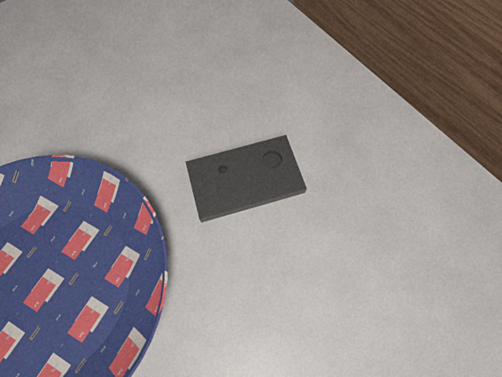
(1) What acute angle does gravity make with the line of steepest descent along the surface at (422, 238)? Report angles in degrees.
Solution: about 90 degrees
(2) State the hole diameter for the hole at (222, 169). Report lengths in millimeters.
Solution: about 10 millimeters
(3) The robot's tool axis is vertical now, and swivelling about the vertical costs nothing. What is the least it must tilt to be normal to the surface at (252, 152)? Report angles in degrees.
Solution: about 0 degrees
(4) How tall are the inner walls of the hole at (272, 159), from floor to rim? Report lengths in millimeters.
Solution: about 7 millimeters
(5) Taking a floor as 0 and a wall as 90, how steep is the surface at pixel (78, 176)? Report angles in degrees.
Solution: about 34 degrees
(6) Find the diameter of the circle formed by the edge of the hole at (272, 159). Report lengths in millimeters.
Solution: about 22 millimeters
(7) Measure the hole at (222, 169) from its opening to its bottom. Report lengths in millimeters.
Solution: about 8 millimeters
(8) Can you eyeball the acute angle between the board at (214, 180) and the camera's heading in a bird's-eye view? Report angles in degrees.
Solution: about 75 degrees
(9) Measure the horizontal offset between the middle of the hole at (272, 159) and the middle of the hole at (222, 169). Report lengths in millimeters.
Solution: about 54 millimeters
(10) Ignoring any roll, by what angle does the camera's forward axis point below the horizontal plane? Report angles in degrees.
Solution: about 69 degrees
